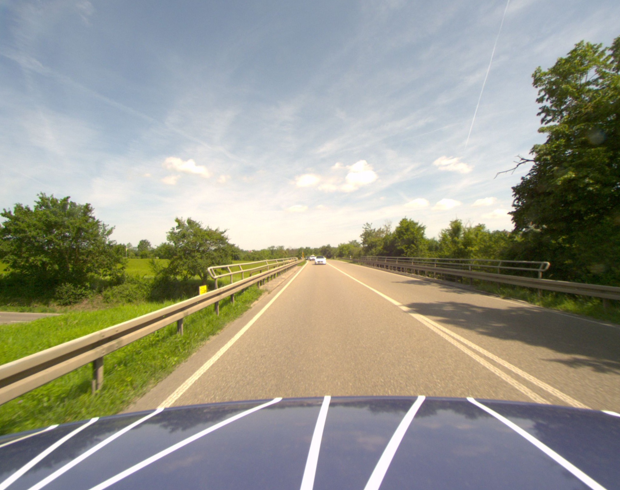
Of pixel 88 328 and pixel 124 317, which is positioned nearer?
pixel 88 328

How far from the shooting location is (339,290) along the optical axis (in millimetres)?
12747

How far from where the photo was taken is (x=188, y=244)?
3062 cm

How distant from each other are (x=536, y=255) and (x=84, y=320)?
18186mm

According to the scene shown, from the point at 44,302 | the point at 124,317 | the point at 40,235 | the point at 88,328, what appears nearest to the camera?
the point at 88,328

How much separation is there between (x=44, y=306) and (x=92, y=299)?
4225 mm

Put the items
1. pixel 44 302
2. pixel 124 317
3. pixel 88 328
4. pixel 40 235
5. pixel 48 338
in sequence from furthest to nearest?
pixel 44 302
pixel 40 235
pixel 124 317
pixel 88 328
pixel 48 338

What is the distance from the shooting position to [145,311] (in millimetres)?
10335

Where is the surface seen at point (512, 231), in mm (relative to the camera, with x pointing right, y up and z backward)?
(11657, 770, -15183)

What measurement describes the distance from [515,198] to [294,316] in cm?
1110

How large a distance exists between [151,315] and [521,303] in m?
12.1

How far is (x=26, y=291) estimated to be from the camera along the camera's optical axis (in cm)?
3357

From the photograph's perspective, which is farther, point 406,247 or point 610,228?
point 406,247

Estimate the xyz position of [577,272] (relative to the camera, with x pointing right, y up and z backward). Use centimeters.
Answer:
(1053, -106, -1018)

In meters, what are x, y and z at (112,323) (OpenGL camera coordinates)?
(-5.82, -2.37, -8.64)

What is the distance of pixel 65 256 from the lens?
32014 millimetres

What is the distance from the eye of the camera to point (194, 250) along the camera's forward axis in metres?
30.0

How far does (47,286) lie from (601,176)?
4704 cm

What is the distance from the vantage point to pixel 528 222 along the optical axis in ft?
38.3

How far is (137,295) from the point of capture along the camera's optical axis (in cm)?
3360

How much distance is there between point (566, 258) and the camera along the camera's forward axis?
1047 centimetres

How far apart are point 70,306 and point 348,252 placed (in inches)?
2370
